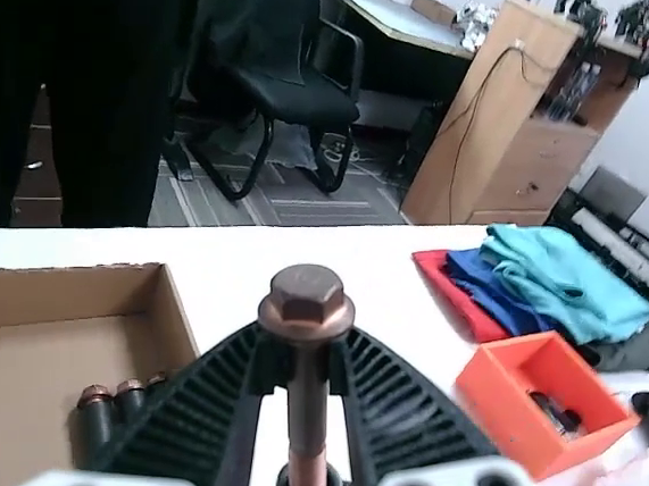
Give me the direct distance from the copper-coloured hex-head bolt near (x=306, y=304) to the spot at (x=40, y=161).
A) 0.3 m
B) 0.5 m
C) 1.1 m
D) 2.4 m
C) 1.1 m
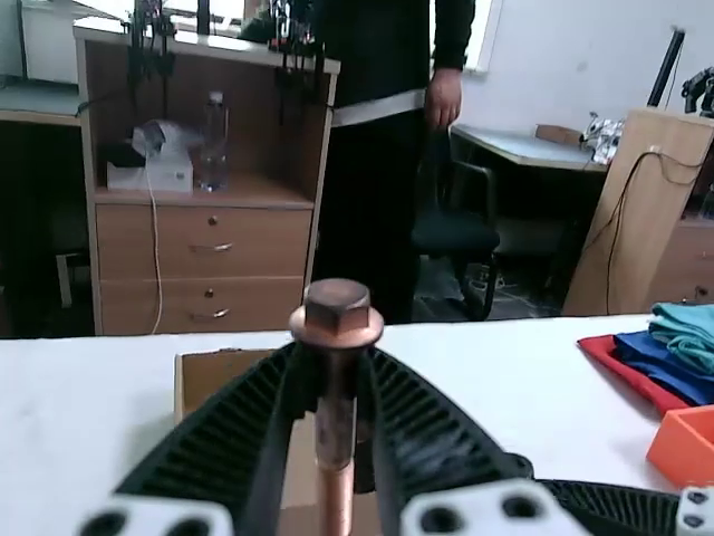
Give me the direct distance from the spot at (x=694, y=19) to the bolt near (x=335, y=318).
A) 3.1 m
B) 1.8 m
A) 3.1 m
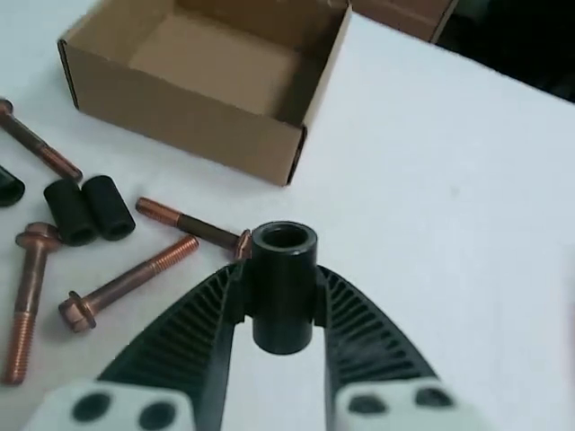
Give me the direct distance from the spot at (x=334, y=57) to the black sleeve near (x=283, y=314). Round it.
0.2 m
